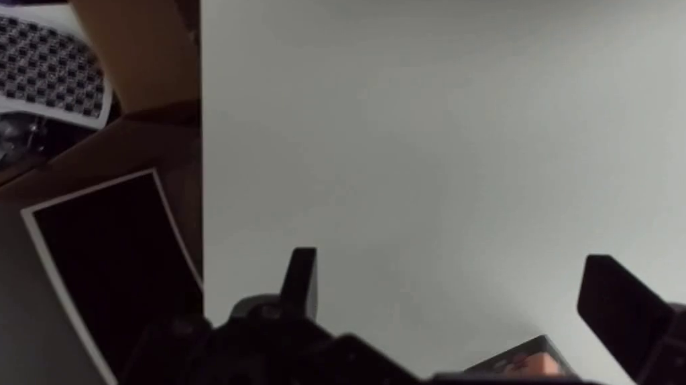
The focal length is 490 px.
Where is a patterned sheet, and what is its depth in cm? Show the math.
Location: (35, 64)
Edges: (18, 109), (40, 21)
Apparent span = √((40 − 18)² + (109 − 21)²) = 91 px
Real span ≈ 20.4 cm
Distance = focal length × real span ÷ apparent span = 490 × 20.4 ÷ 91 = 109.8 cm
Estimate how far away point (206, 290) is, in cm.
75.4
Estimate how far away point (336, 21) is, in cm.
55.7
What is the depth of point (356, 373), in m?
0.09
